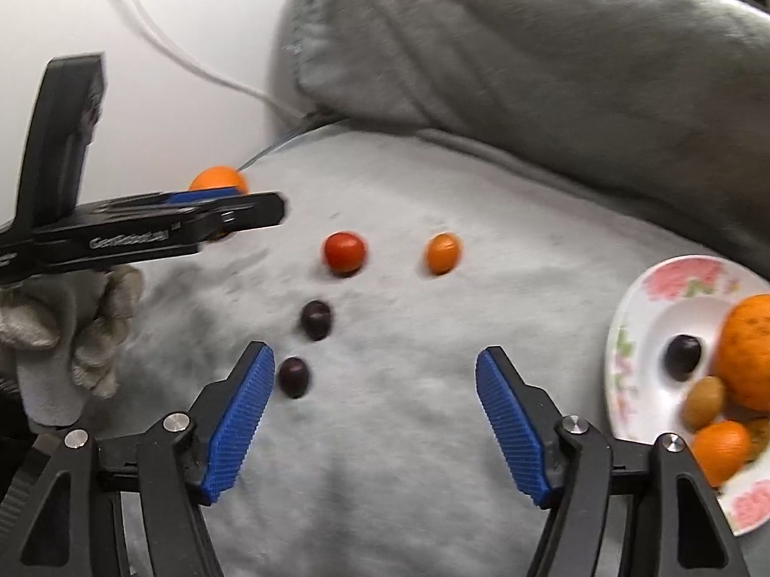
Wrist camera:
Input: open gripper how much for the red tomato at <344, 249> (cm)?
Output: 3.1 centimetres
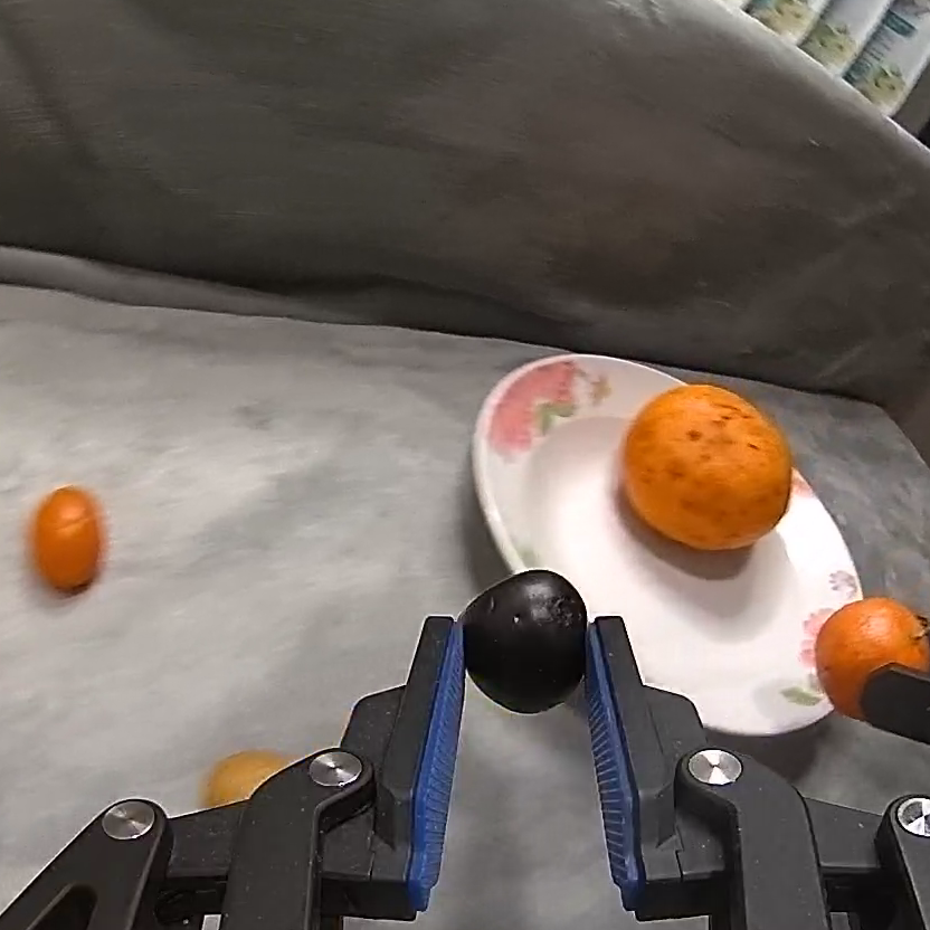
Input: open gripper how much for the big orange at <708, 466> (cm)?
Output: 6.7 centimetres
